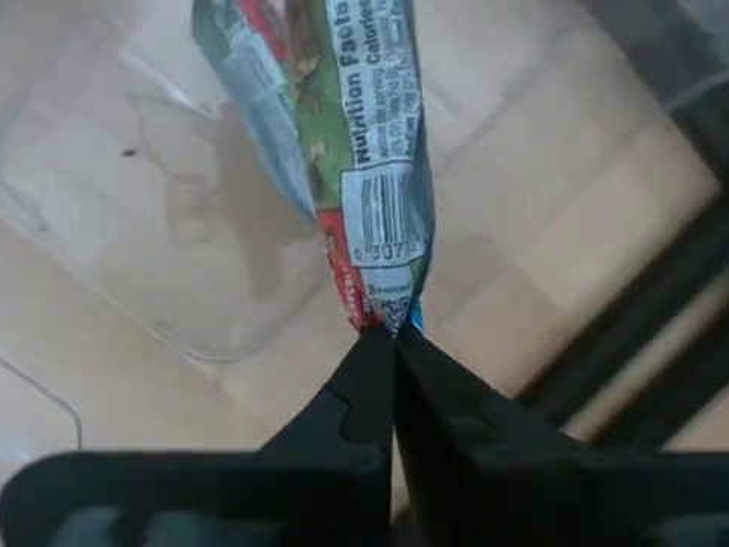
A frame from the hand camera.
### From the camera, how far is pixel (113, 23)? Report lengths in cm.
~18.7 cm

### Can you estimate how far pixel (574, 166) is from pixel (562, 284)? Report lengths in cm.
~5.9 cm

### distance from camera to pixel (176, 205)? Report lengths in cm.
~20.8 cm

